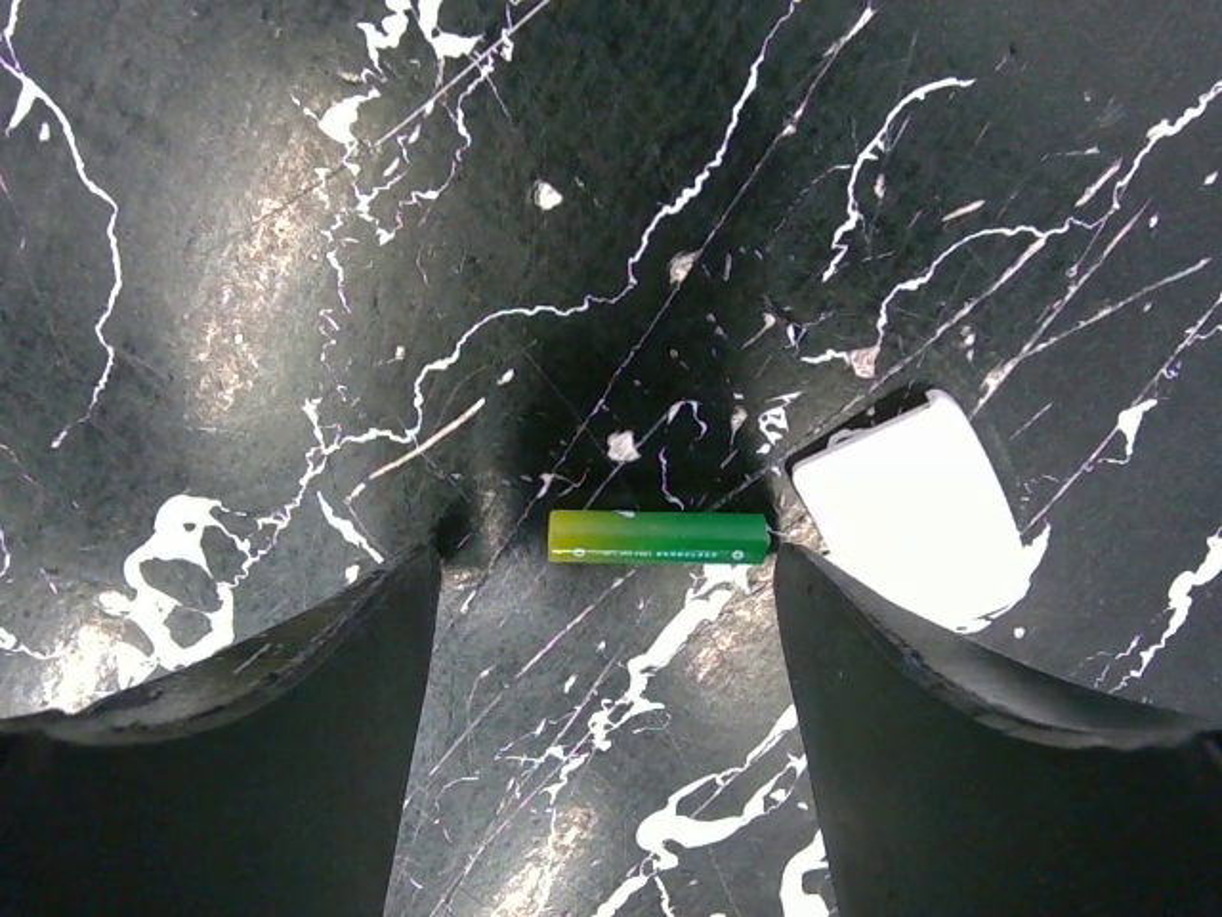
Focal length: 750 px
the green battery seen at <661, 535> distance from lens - 14.7 centimetres.
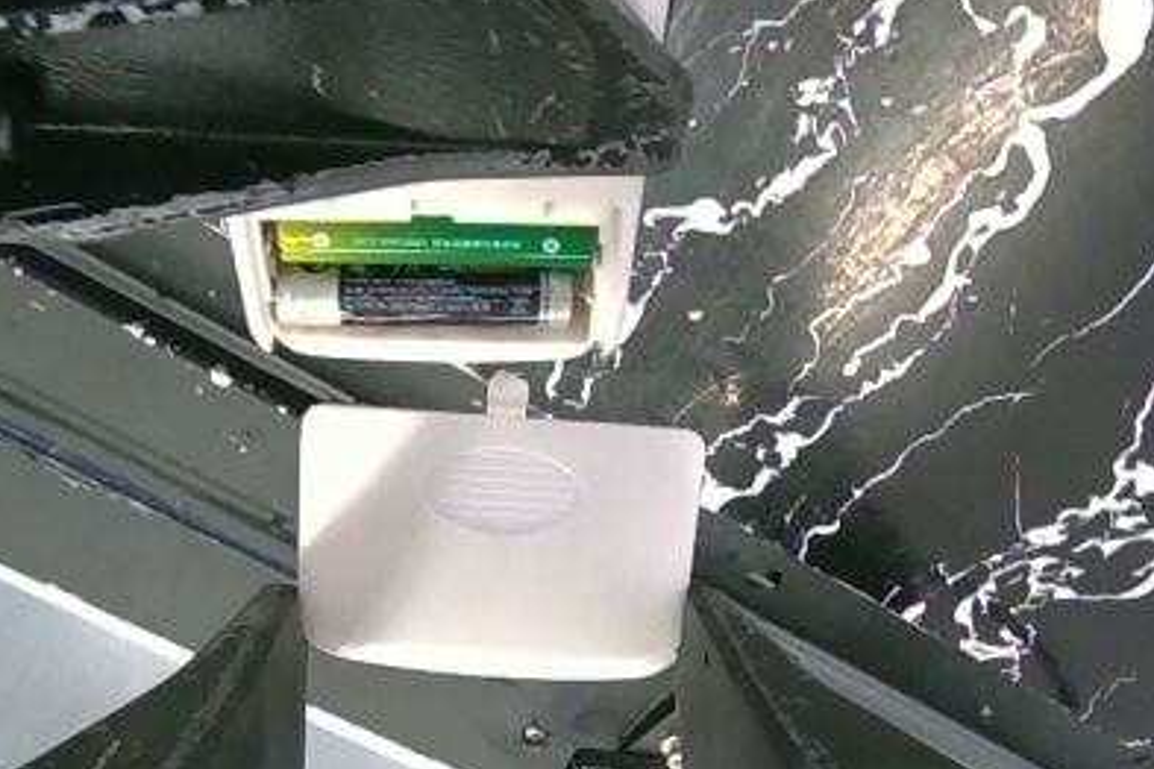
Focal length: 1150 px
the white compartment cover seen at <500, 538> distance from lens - 14.6 centimetres.
